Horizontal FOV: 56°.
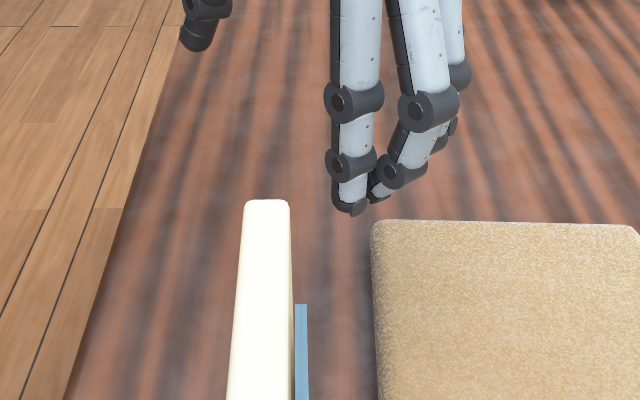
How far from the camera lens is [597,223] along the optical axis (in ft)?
2.038

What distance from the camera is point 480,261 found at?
532 millimetres

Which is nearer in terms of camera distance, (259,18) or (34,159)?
(259,18)

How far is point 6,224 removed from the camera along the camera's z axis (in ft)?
5.896

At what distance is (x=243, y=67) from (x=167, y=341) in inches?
18.71

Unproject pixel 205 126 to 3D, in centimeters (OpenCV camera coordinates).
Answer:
(-14.3, -9.2, 74.9)

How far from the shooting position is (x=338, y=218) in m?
0.623

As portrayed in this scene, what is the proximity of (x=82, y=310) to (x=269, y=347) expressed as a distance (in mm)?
1462

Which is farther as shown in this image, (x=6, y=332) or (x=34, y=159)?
(x=34, y=159)

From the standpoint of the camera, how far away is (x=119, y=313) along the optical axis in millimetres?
527

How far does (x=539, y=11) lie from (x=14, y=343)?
139.3cm

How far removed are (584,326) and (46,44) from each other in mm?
2748

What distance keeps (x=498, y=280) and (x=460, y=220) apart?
4.63 inches

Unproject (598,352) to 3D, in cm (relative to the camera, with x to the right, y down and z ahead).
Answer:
(21.5, 11.8, 46.1)

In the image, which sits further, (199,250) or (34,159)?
(34,159)

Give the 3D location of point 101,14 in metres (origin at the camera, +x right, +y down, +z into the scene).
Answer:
(-1.069, -0.908, 2.925)

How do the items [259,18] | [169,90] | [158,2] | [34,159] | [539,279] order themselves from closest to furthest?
[539,279]
[169,90]
[259,18]
[34,159]
[158,2]

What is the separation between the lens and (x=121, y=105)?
2.304m

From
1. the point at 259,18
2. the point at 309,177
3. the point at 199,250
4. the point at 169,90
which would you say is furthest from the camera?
the point at 259,18

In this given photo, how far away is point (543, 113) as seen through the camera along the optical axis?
0.779m

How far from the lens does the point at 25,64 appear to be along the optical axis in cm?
254.1

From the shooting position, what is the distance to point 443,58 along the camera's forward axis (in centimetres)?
36.0

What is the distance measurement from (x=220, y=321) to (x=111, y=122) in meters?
1.869
